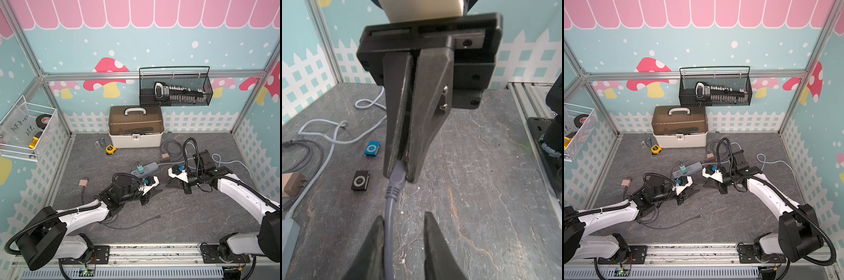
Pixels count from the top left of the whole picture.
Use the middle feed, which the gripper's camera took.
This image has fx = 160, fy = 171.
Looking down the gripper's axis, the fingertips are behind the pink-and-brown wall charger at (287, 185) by 0.170m.
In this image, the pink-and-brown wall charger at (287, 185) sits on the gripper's left.
